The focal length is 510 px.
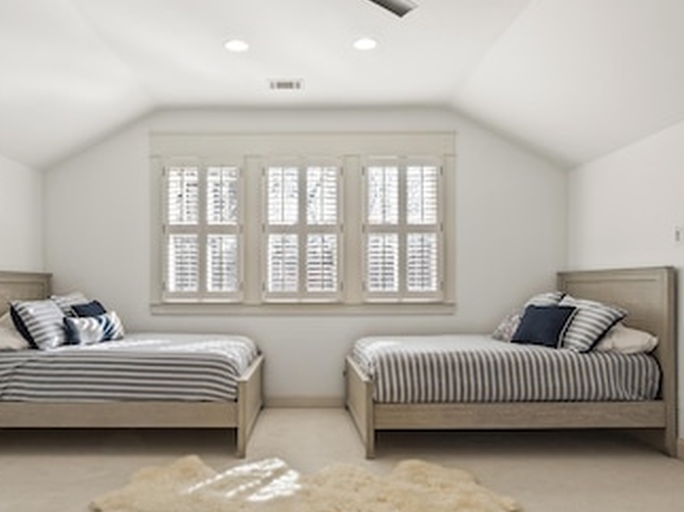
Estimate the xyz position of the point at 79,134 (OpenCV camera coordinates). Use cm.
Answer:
(-221, -100, 423)

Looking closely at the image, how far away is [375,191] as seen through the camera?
4686 mm

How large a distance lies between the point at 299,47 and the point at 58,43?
4.86 feet

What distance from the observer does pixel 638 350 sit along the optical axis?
3379mm

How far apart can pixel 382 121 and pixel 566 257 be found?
6.70 ft

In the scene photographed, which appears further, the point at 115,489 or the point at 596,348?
the point at 596,348

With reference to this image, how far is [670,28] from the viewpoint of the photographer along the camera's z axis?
2.77 m

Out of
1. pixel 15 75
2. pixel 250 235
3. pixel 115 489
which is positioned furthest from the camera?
pixel 250 235

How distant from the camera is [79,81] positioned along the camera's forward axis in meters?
3.55

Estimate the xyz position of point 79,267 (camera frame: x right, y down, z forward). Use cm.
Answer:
(-236, 12, 445)

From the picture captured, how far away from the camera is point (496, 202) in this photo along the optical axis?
15.6ft

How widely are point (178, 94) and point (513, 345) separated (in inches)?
128

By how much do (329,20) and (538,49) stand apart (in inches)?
51.9

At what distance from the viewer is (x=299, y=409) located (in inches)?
170

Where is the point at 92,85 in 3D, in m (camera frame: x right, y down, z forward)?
(-1.80, -1.20, 3.67)

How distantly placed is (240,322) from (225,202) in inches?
42.7

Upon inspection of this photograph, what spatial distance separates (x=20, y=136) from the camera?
149 inches

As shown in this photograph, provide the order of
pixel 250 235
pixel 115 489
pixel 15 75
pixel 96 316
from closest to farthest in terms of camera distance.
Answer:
pixel 115 489 < pixel 15 75 < pixel 96 316 < pixel 250 235

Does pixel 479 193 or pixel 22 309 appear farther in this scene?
pixel 479 193

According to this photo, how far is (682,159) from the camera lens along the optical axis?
340 cm

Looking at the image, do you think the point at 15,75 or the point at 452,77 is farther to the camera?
the point at 452,77

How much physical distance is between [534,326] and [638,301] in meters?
0.68

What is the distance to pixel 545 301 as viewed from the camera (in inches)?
163
